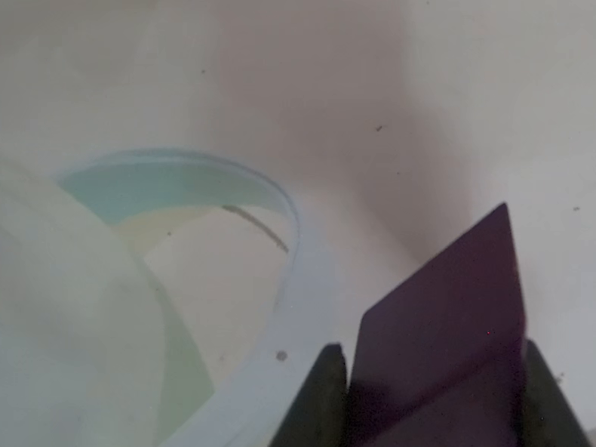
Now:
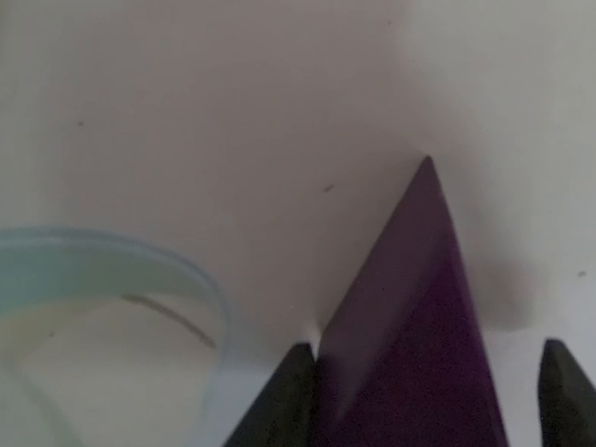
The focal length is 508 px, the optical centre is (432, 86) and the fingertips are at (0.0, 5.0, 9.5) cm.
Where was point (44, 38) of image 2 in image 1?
[184, 9]
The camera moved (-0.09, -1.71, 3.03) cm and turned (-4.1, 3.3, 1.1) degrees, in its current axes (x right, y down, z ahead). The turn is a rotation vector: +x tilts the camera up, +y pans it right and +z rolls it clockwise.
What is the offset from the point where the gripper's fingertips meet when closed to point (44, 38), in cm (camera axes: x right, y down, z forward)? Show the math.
Match in image 1: (184, 9)
Lens distortion: small
Corrected for the turn = (184, 9) rotated by (4.1, -3.3, -1.1) degrees = (141, -26)
Parallax in x = 141 − 44 = 97 px
Pixels from centre = 141 − 432 = -291 px
Depth = (focal length × move right − pixels from centre × move ahead) / parallax = (508 × (-0.09) − (-291) × 3.03) / 97 = (-45.72 − (-881.73)) / 97 = 836.01 / 97 = 8.6 cm
Right of the camera = (x − centre x) × depth / focal length = (44 − 432) × 8.6 / 508 = -6.6 cm
Down from the camera = (y − centre y) × depth / focal length = (38 − 86) × 8.6 / 508 = -0.8 cm
From the fingertips = (right, down, depth) − fingertips = (-6.6, -0.8, 8.6) − (0.0, 5.0, 9.5) = (-6.6, -5.8, -0.9) cm
Would the fingertips close on that exact spot? no
